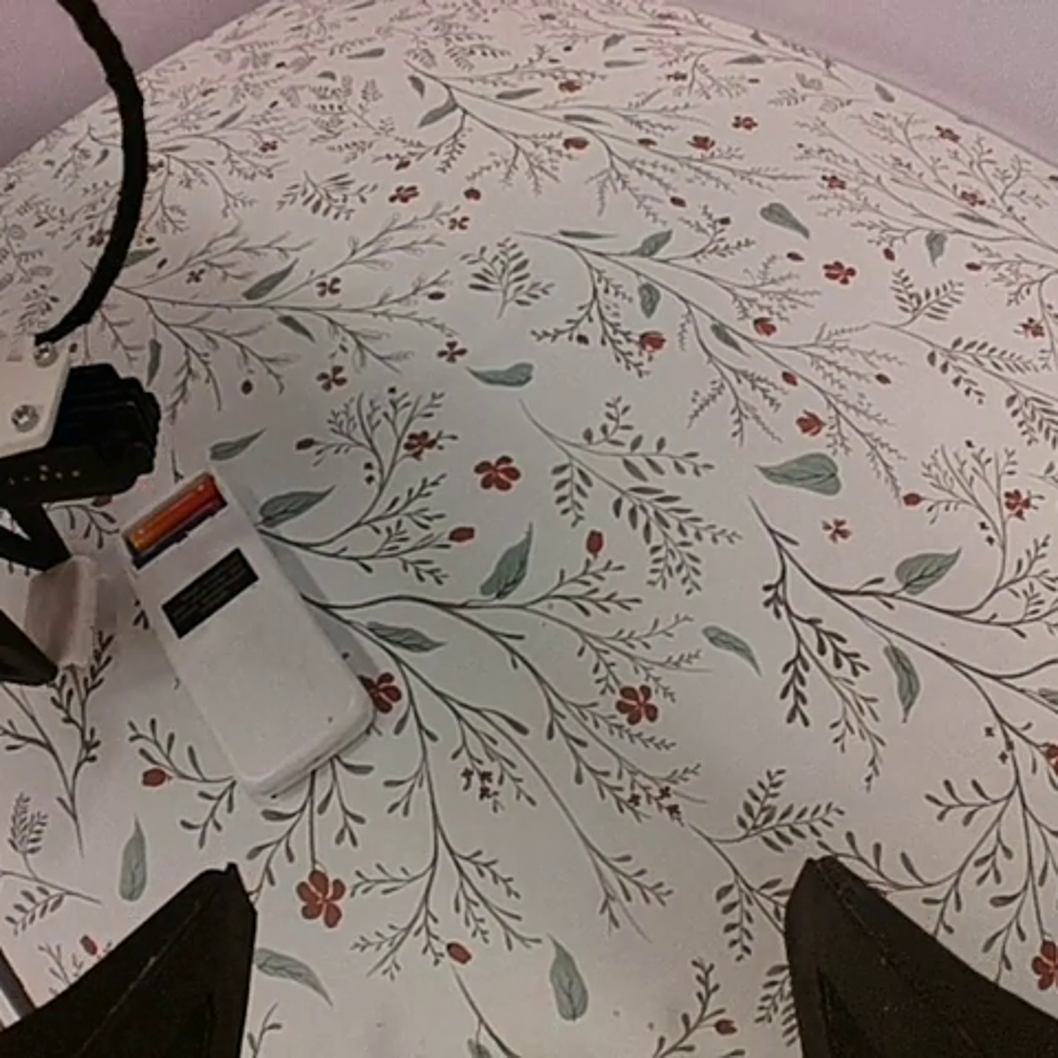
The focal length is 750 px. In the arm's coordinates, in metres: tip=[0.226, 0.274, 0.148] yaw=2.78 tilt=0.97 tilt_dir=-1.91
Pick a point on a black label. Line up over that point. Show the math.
Black label: pixel (228, 578)
Where the gripper would land: (535, 921)
Error right in the picture ~ -0.108 m
Error up in the picture ~ 0.116 m
Picture right, in the arm's axes = (cos(yaw), sin(yaw)) = (cos(2.78), sin(2.78)) = (-0.935, 0.354)
Picture up, in the arm's axes = (-sin(yaw), cos(yaw)) = (-0.354, -0.935)
Move = error right * picture right + error up * picture up = -0.108 * (-0.935, 0.354) + 0.116 * (-0.354, -0.935) = (0.060, -0.147) m
New position = tip + move = (0.226, 0.274) + (0.060, -0.147) = (0.286, 0.127) m
Distance to move = sqrt(0.060**2 + (-0.147)**2) = 0.159 m
Already lined up (within 0.02 m)? 0.159 >= 0.02, so no
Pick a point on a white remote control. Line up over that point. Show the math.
White remote control: pixel (281, 704)
Where the gripper would land: (535, 921)
Error right in the picture ~ -0.082 m
Error up in the picture ~ 0.070 m
Picture right, in the arm's axes = (cos(yaw), sin(yaw)) = (cos(2.78), sin(2.78)) = (-0.935, 0.354)
Picture up, in the arm's axes = (-sin(yaw), cos(yaw)) = (-0.354, -0.935)
Move = error right * picture right + error up * picture up = -0.082 * (-0.935, 0.354) + 0.070 * (-0.354, -0.935) = (0.052, -0.094) m
New position = tip + move = (0.226, 0.274) + (0.052, -0.094) = (0.278, 0.180) m
Distance to move = sqrt(0.052**2 + (-0.094)**2) = 0.107 m
Already lined up (within 0.02 m)? 0.107 >= 0.02, so no
